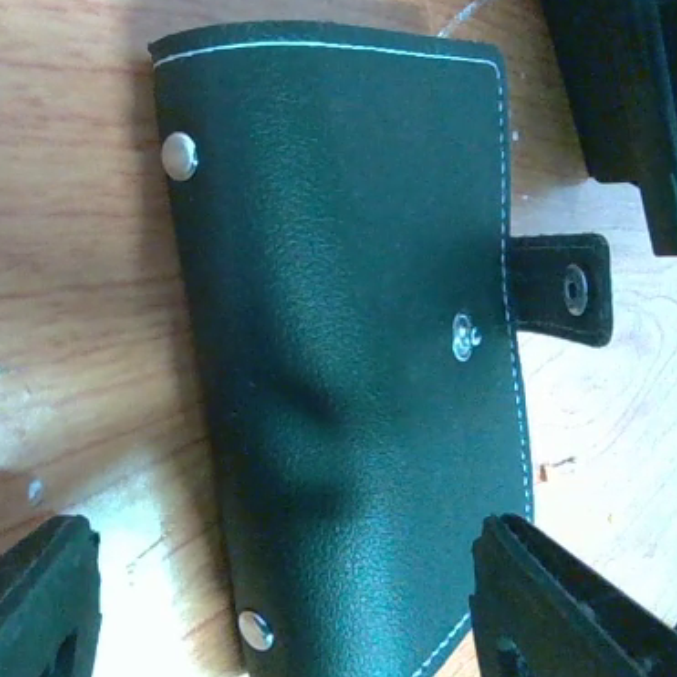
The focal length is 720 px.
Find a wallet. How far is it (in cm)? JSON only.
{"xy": [360, 283], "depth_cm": 10.7}
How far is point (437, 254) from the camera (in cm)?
12.2
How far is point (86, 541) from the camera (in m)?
0.09
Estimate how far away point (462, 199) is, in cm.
12.8
